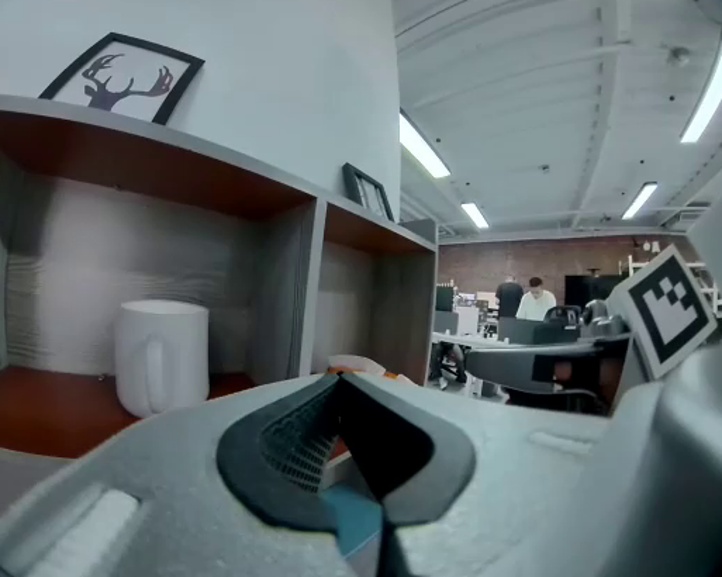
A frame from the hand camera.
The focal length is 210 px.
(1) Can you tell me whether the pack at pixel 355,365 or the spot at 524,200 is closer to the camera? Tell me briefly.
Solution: the pack at pixel 355,365
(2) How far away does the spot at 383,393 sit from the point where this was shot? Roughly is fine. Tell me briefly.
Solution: Depth: 92 millimeters.
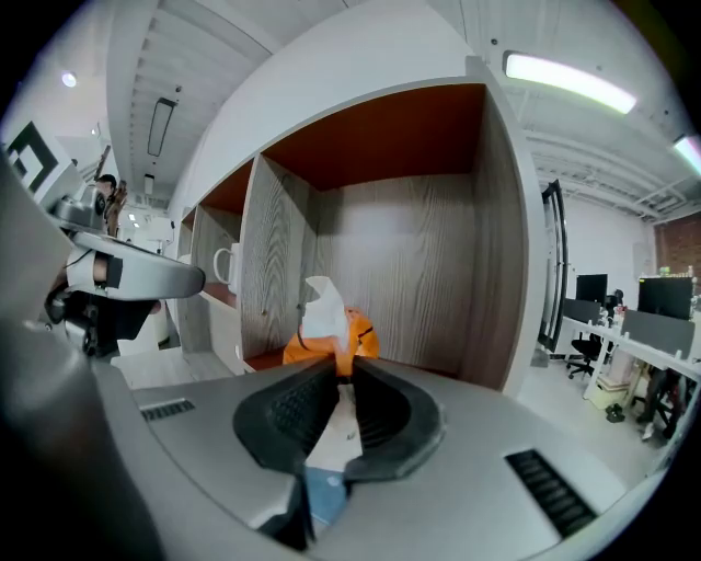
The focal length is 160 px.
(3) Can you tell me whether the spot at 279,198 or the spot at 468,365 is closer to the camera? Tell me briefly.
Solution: the spot at 468,365
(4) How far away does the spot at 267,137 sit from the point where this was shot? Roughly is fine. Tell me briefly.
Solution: Depth: 401 millimeters.
